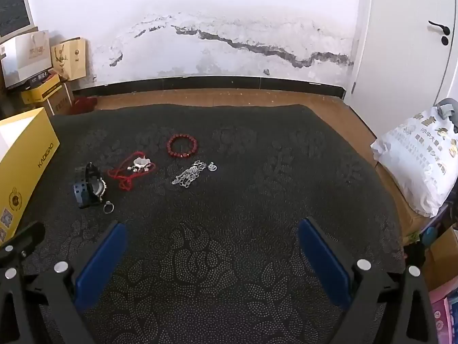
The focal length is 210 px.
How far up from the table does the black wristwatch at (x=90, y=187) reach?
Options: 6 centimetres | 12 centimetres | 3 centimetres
6 centimetres

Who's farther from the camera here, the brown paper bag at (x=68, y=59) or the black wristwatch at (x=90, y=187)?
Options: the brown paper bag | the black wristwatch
the brown paper bag

